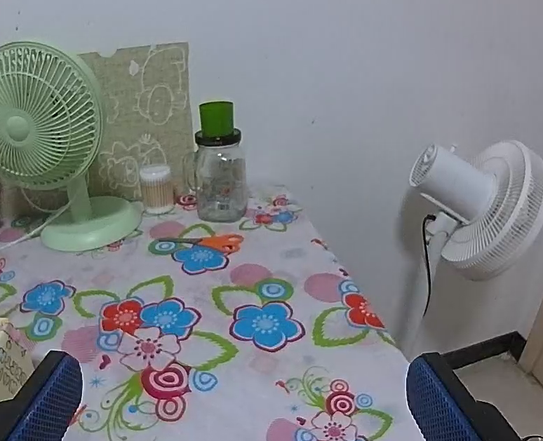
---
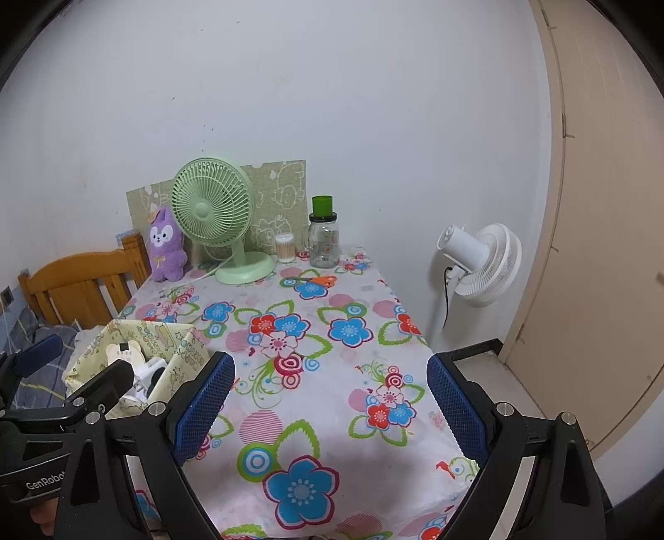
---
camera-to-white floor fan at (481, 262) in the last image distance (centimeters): 68.9
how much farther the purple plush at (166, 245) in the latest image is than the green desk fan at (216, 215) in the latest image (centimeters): 12.0
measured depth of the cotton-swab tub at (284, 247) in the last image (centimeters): 70.9
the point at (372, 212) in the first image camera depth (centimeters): 93.0
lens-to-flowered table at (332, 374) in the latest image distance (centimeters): 37.3
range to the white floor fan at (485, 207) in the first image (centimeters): 74.3
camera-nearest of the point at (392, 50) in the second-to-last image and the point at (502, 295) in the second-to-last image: point at (392, 50) in the second-to-last image
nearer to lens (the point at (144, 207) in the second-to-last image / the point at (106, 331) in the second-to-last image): point at (106, 331) in the second-to-last image
